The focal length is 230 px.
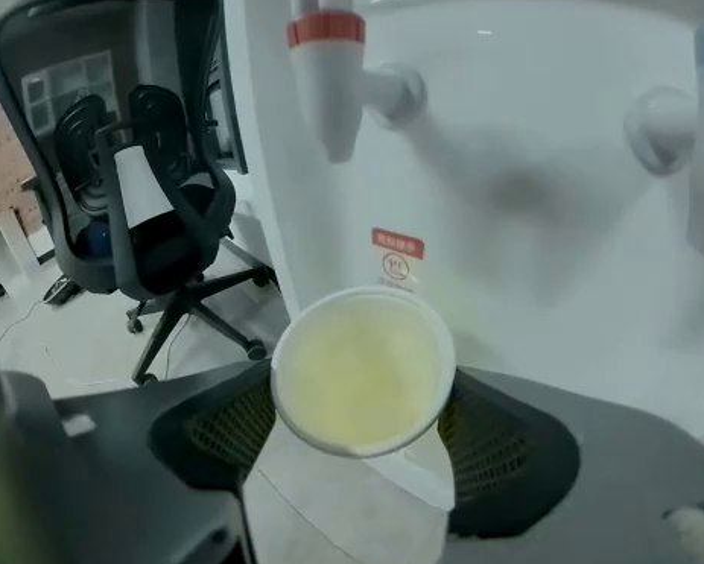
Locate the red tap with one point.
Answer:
(324, 78)

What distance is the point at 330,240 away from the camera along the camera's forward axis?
0.151 metres

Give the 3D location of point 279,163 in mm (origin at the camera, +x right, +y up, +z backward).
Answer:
(-43, 68, -119)

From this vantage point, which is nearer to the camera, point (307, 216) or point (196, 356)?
point (307, 216)

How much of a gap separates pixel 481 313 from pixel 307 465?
0.582 metres

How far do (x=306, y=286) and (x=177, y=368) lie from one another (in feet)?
2.778

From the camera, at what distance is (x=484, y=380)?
6.7 centimetres

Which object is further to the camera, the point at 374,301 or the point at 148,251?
the point at 148,251

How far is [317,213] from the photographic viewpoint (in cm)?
13.9

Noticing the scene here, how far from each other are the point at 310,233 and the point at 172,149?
52.8 cm

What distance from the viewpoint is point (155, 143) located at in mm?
334

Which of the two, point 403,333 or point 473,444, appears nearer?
point 473,444

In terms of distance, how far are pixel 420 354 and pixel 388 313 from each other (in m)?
0.022

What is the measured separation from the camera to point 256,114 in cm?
10.0

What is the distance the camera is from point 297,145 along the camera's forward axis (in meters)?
0.113

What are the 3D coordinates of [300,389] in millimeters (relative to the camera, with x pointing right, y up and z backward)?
(-21, -44, -89)

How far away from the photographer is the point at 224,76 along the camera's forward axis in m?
0.845

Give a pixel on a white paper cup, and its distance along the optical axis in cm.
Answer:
(364, 373), 10.3 cm

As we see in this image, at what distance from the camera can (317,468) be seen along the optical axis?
469mm
